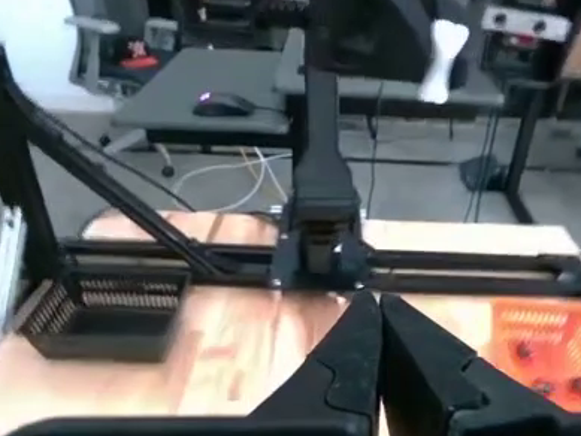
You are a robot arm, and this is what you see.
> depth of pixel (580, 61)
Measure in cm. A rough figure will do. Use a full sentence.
Along the camera's viewing axis, pixel (580, 61) is 198 centimetres out.
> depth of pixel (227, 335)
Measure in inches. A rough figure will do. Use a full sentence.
The range from the camera to pixel (227, 335) is 23 inches.
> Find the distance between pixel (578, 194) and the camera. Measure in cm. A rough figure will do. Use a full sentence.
The camera is separated from pixel (578, 194) by 264 centimetres.
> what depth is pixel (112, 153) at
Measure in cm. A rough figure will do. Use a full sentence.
Along the camera's viewing axis, pixel (112, 153) is 289 centimetres out.
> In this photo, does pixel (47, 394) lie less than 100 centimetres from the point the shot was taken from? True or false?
True.
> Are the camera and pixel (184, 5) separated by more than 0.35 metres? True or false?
False.
